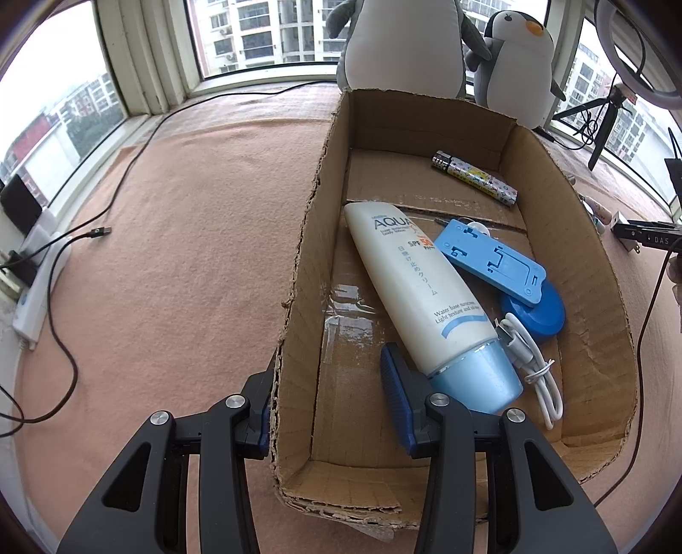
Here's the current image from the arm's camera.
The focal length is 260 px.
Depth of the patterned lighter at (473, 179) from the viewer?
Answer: about 185 mm
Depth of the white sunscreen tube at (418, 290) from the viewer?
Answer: about 113 mm
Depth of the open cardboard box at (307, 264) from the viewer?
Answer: about 99 mm
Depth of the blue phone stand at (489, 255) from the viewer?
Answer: about 143 mm
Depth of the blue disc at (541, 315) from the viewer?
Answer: about 119 mm
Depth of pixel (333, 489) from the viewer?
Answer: about 65 mm
